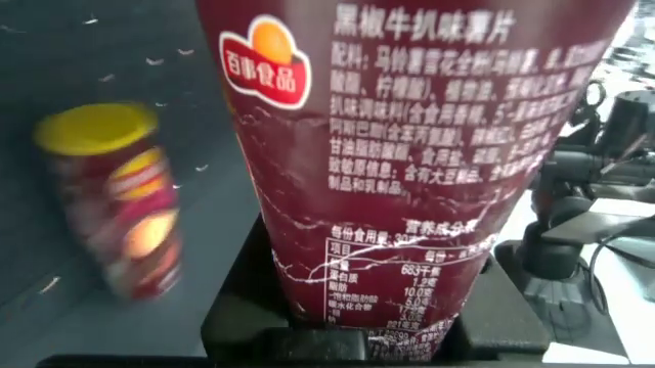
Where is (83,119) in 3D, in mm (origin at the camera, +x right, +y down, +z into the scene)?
(-197, -57, 265)

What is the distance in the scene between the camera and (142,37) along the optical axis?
1.194 feet

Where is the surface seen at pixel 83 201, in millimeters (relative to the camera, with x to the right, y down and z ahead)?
(-204, 10, 276)

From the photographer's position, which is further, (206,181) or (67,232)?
(206,181)

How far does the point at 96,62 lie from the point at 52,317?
0.841ft

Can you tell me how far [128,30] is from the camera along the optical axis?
0.34 metres

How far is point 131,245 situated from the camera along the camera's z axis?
31.8 centimetres

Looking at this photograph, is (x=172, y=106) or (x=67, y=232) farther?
(x=172, y=106)

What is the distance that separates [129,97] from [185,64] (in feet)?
0.34

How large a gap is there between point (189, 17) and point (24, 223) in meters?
0.29

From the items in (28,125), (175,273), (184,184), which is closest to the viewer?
(28,125)

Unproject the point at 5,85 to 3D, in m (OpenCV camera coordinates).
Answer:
(-0.245, -0.079, 0.252)

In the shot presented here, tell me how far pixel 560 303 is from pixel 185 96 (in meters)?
0.60

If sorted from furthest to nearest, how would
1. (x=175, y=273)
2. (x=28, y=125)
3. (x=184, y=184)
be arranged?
1. (x=184, y=184)
2. (x=175, y=273)
3. (x=28, y=125)

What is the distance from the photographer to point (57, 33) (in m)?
0.28

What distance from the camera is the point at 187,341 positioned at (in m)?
0.34

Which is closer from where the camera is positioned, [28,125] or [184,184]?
[28,125]

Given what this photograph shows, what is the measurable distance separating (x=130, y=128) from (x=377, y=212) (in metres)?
0.28

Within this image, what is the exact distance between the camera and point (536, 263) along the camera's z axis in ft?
1.61

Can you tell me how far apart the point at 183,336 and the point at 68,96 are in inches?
9.95

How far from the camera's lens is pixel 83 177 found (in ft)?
0.86

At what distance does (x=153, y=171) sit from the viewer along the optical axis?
0.30 meters

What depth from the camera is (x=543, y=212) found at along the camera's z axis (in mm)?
445
